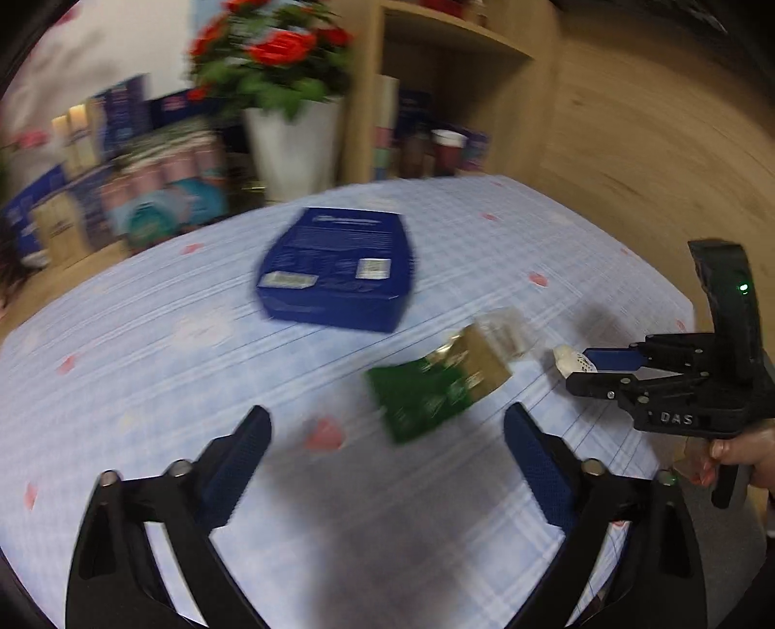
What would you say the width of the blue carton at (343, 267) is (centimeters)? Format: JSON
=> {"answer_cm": 13.1}
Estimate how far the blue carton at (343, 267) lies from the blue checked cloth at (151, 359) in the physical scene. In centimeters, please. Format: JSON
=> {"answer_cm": 19.6}
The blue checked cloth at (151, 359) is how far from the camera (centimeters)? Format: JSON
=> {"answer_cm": 20.6}
